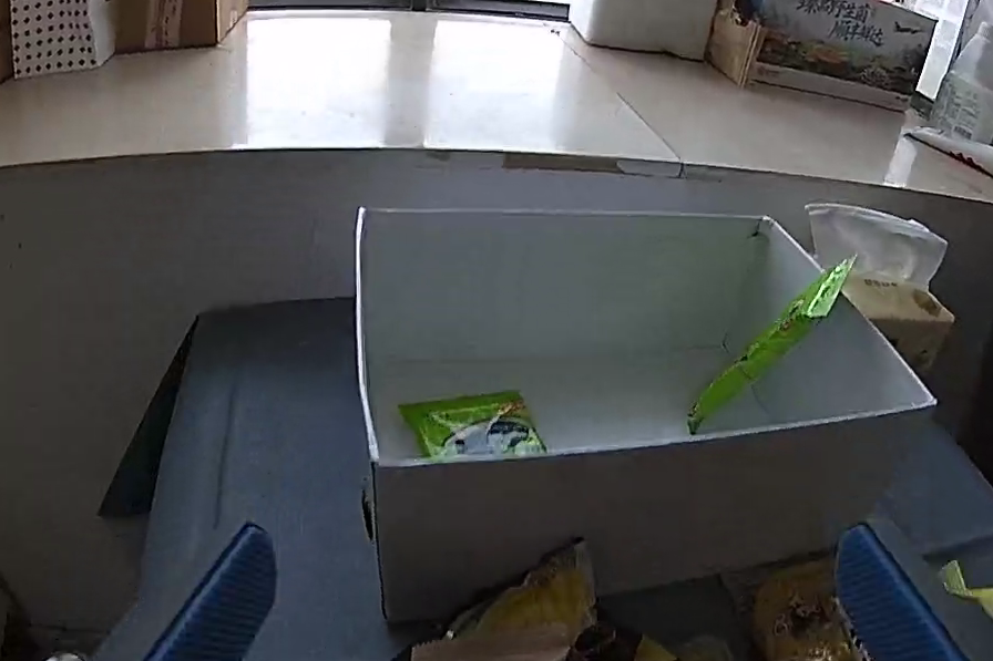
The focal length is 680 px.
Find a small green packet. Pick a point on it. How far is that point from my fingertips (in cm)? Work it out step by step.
Where the fingertips would meet: at (560, 504), depth ≈ 13.1 cm
Small green packet: at (473, 424), depth ≈ 41.8 cm
Ahead = object depth - fingertip depth = 41.8 - 13.1 = 28.7 cm
Right of the fingertips ≈ -5.4 cm
Down from the fingertips ≈ 2.5 cm
Distance = √(ahead² + right² + down²) = √(28.7² + (-5.4)² + 2.5²) = 29.3 cm
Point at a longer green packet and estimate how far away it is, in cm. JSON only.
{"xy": [768, 351], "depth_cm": 40.8}
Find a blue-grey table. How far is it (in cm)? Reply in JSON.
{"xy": [265, 444], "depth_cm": 38.8}
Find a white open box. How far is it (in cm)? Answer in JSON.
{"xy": [574, 512], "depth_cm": 28.6}
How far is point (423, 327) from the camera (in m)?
0.450
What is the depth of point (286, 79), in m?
0.561
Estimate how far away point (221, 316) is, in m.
0.482
